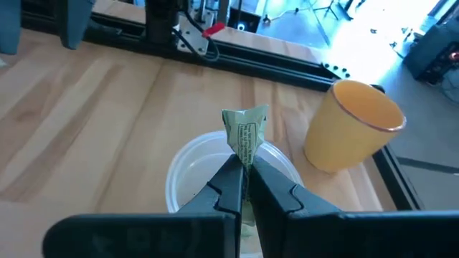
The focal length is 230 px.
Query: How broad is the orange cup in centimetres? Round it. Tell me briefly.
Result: The orange cup: about 8 centimetres.
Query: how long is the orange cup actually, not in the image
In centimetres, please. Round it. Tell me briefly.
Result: Approximately 12 centimetres.
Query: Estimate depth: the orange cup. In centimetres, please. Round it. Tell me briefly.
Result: 23 centimetres.
